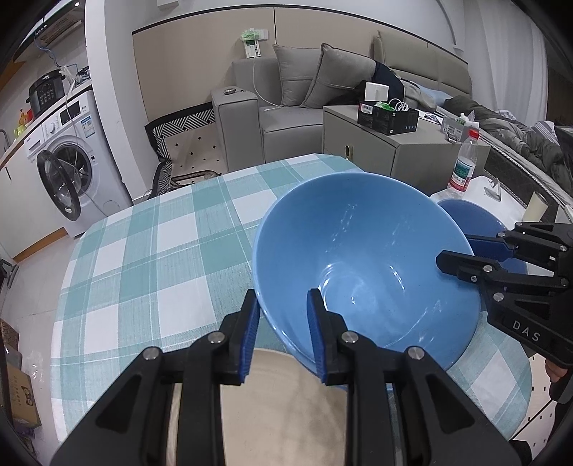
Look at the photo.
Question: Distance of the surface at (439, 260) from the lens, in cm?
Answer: About 14.2 cm from the camera.

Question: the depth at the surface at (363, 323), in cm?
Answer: 17.6 cm, roughly.

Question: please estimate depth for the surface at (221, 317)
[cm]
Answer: 23.7 cm or so.

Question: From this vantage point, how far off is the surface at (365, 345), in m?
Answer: Around 0.071 m.

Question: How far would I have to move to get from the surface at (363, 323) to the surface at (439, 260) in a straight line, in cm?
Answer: It comes to 8.6 cm.

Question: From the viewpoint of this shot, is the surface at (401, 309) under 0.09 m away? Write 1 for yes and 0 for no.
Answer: 0

